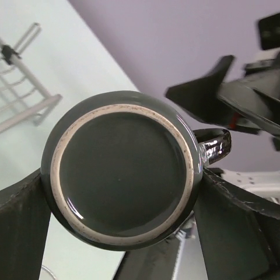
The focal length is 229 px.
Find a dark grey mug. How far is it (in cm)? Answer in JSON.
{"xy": [122, 175], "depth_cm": 11.6}
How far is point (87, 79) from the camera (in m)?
0.580
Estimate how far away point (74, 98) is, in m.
0.512
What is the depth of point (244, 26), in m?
0.600
